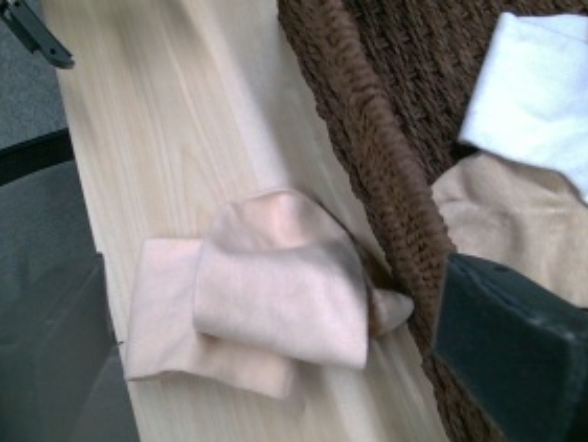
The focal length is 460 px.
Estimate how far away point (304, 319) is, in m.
0.206
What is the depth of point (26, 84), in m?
1.149
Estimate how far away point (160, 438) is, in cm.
24.6
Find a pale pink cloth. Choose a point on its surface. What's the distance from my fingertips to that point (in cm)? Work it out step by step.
Where the fingertips would meet: at (267, 285), depth ≈ 11.2 cm
Pale pink cloth: at (260, 288), depth ≈ 21.2 cm
Forward = object depth − fingertip depth = 21.2 − 11.2 = 10.0 cm
Right of the fingertips ≈ 0.5 cm
Down from the fingertips ≈ 0.8 cm
Distance = √(forward² + right² + down²) = √(10.0² + 0.5² + 0.8²) = 10.0 cm
